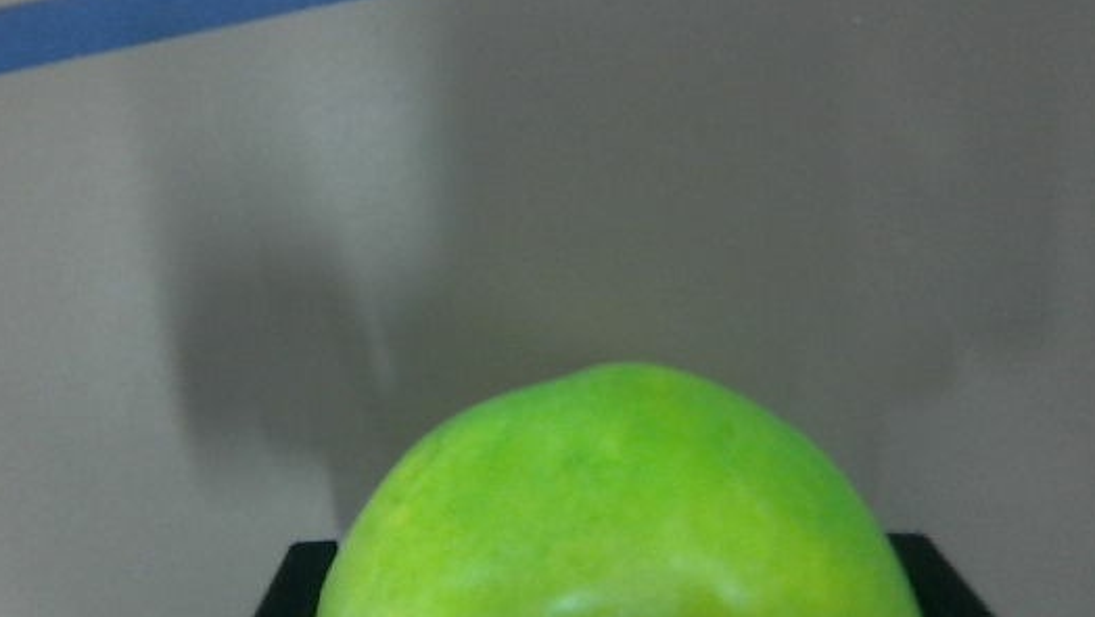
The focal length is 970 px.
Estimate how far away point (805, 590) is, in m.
0.121
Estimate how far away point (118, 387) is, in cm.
16.6
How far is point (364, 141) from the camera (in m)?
0.157
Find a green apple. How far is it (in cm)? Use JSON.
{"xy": [613, 540], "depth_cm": 12.2}
